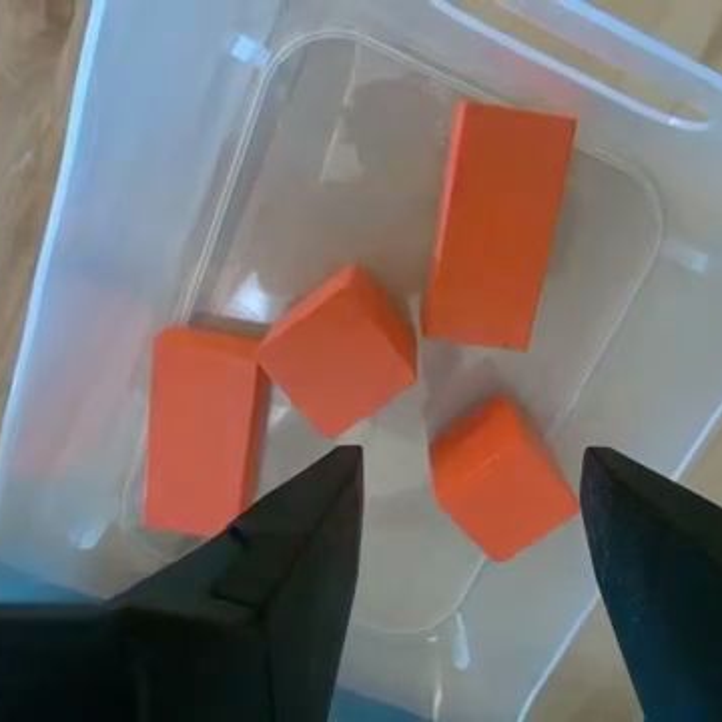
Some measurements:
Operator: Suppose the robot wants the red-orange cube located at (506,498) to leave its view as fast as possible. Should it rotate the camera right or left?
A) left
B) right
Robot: A) left
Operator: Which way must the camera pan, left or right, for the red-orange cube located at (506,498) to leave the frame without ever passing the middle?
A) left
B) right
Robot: A) left
